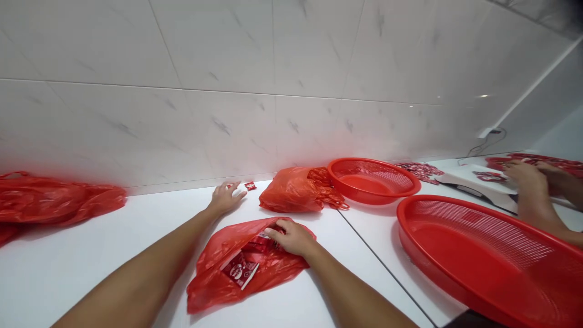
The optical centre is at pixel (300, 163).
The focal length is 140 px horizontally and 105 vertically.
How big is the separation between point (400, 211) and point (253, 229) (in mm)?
382

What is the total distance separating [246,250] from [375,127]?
0.792 metres

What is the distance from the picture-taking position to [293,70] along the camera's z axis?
1.439ft

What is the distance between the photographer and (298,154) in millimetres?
648

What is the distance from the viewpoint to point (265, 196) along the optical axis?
17.50 inches

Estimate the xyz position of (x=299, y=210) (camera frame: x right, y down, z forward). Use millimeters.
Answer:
(-4, 202, 466)

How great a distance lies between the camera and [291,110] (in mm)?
512

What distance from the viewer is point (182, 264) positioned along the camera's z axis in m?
0.276

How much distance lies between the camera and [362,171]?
811mm

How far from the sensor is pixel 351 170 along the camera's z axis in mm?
824

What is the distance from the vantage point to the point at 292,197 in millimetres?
419

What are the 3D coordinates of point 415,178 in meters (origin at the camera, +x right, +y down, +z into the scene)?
(0.449, 0.077, 0.560)

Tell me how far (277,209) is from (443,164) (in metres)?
1.301

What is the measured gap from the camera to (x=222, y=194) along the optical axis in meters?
0.494

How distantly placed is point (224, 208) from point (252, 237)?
0.170 m

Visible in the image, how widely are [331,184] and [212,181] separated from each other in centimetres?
50.4

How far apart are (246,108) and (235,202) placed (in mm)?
411

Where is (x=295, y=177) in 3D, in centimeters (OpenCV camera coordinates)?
(-1.5, 6.0, 46.8)
